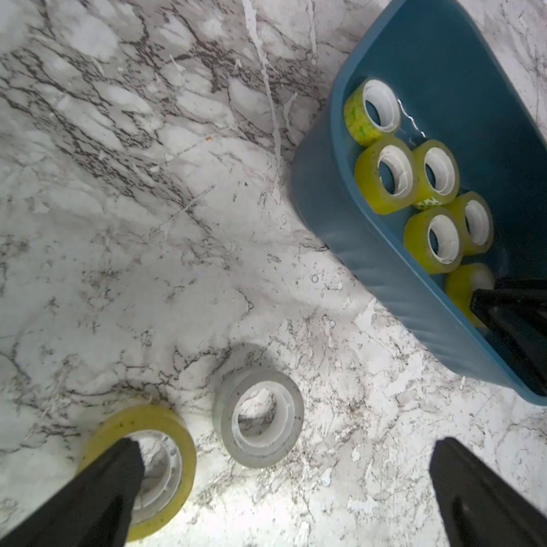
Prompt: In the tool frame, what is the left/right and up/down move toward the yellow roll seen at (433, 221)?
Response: Right 11.5 cm, then up 2.0 cm.

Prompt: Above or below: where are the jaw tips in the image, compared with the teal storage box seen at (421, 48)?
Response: Below.

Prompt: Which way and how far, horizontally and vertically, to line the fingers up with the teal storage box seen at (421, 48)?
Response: Right 9.5 cm, then up 12.4 cm.

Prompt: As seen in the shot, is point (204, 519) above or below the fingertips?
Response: Below.

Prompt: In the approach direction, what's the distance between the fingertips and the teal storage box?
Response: 18.6 cm.

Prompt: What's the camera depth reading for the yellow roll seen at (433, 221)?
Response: 22.9 cm.

